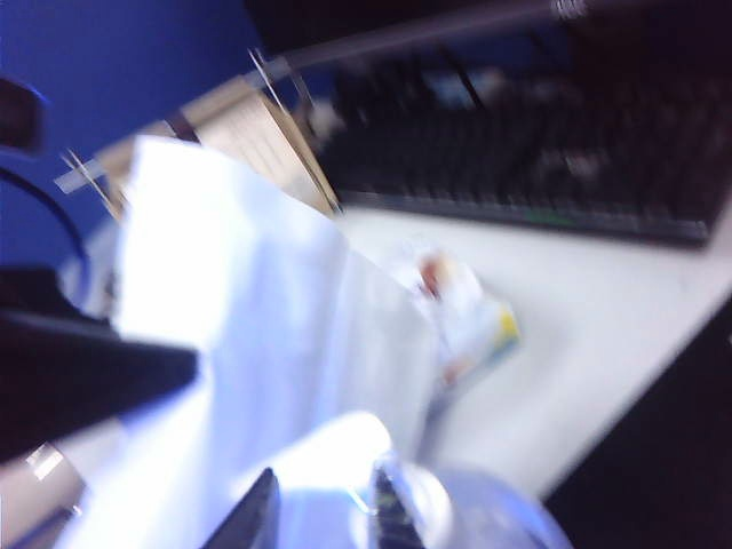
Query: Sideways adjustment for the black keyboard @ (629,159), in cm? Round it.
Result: 18 cm to the right
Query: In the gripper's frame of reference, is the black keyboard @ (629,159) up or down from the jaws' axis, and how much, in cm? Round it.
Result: 4 cm down
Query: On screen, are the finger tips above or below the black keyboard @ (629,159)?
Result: below
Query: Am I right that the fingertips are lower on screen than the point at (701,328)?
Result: yes
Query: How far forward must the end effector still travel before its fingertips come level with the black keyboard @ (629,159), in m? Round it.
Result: 0.29 m
